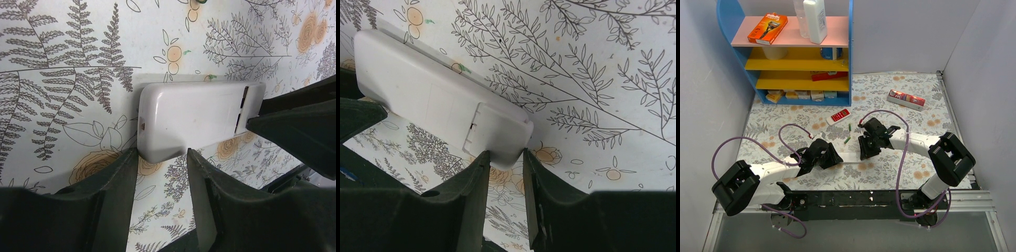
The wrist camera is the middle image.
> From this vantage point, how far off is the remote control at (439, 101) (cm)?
About 14.1 centimeters.
